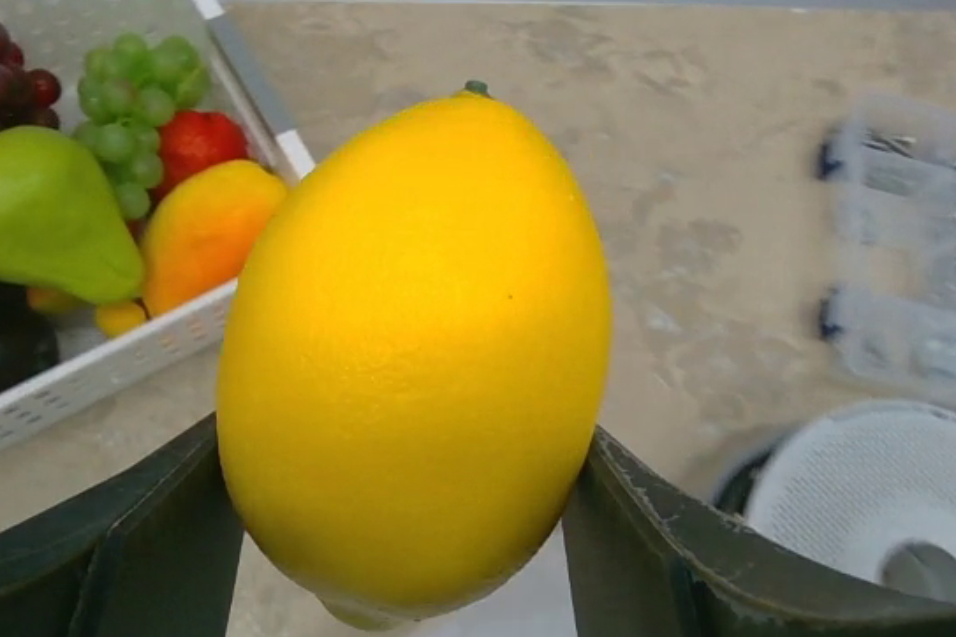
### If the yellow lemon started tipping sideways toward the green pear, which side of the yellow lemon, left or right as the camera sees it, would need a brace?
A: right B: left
B

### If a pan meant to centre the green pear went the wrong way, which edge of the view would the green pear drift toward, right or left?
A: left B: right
A

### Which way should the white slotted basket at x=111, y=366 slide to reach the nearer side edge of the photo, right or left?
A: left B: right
A

